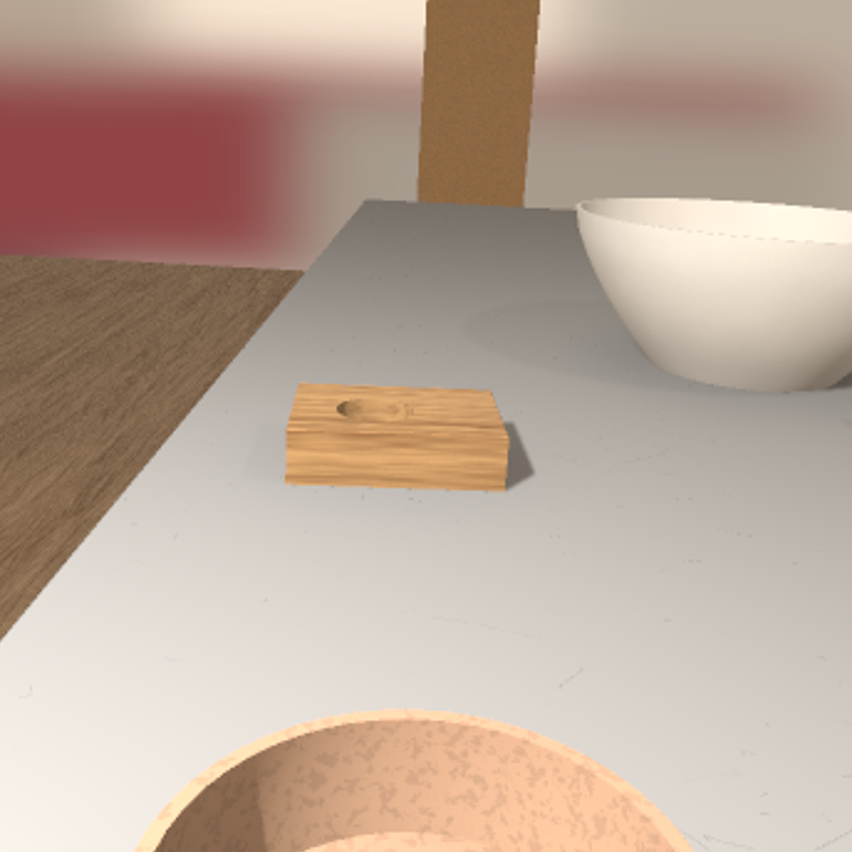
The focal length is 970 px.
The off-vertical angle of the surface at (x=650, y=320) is 35°.
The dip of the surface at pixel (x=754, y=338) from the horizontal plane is 55°.
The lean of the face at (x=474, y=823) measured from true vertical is 12°.
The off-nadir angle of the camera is 71°.
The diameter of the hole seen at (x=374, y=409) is 2.8 cm.
